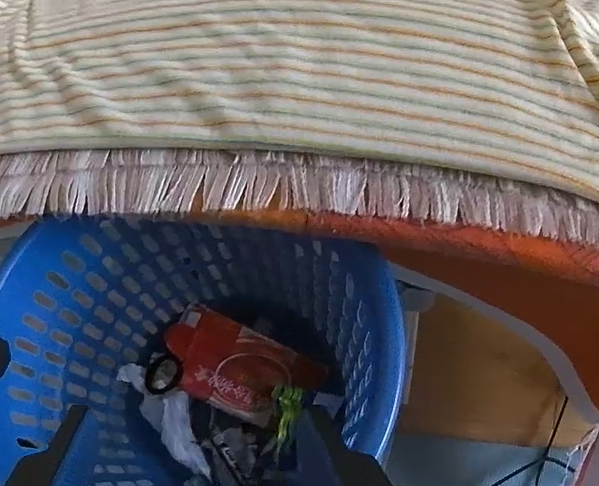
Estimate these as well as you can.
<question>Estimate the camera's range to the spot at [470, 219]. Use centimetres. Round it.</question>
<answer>The camera is separated from the spot at [470, 219] by 16 cm.</answer>
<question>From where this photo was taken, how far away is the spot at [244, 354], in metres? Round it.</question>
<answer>The range from the camera to the spot at [244, 354] is 0.39 m.</answer>
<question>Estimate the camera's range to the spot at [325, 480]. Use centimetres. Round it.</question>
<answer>Looking through the camera, the spot at [325, 480] is about 9 cm away.</answer>
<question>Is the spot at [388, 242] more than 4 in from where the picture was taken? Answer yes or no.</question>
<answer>Yes</answer>
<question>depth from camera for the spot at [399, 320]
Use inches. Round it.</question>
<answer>Along the camera's viewing axis, the spot at [399, 320] is 8 in out.</answer>
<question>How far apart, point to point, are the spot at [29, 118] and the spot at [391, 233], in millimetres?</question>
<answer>Measured in 3D, the distance from the spot at [29, 118] to the spot at [391, 233] is 192 mm.</answer>
